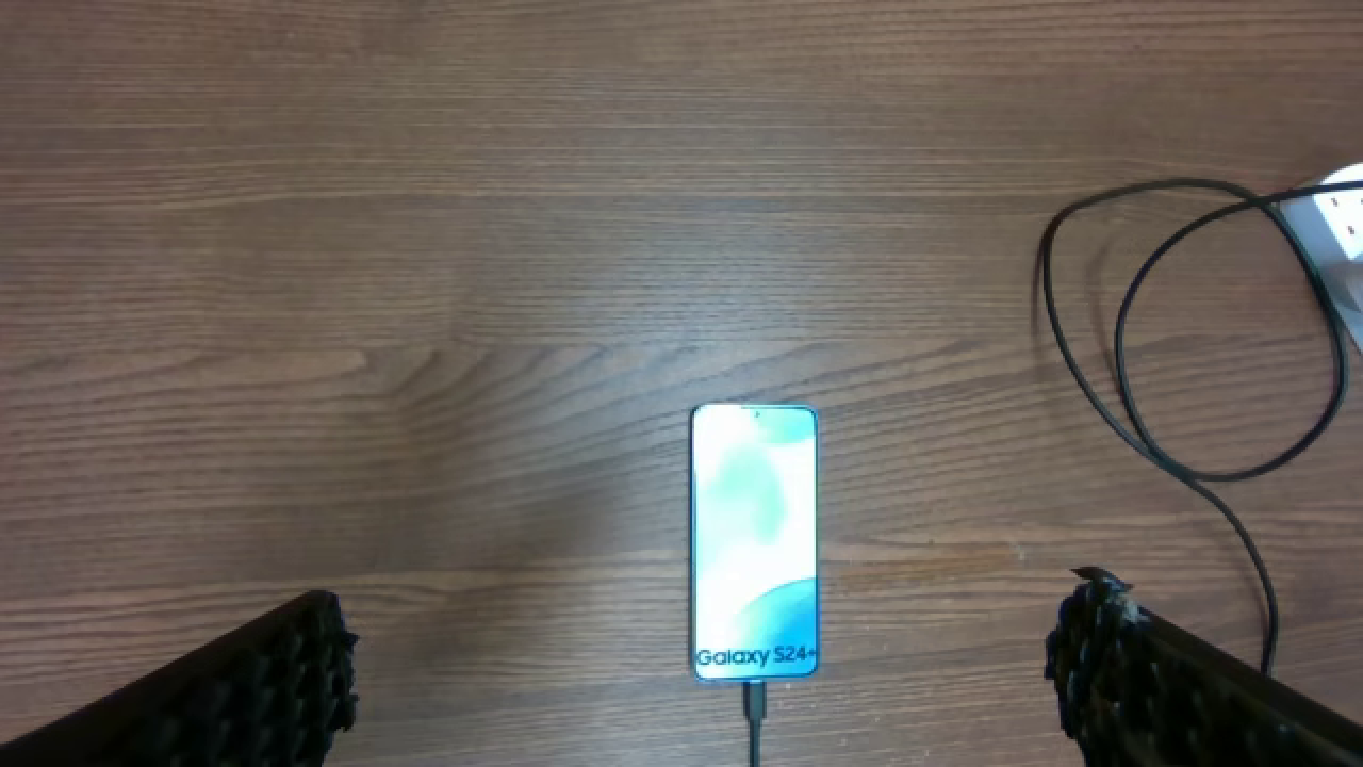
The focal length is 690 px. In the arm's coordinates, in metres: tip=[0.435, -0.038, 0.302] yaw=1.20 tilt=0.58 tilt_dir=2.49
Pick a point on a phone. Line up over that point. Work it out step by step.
Phone: at (754, 439)
Where the gripper would land: (582, 496)
Gap right in the image ≈ 0.099 m
Gap up in the image ≈ 0.034 m
Image right, in the arm's axes = (cos(yaw), sin(yaw)) = (cos(1.20), sin(1.20)) = (0.362, 0.932)
Image up, in the arm's axes = (-sin(yaw), cos(yaw)) = (-0.932, 0.362)
Move = gap right × image right + gap up × image up = 0.099 × (0.362, 0.932) + 0.034 × (-0.932, 0.362) = (0.004, 0.105) m
New position = tip + move = (0.435, -0.038) + (0.004, 0.105) = (0.439, 0.067) m
Distance to move = √(0.004² + 0.105²) = 0.105 m
Lined up already (within 0.02 m)? 0.105 ≥ 0.02, so no
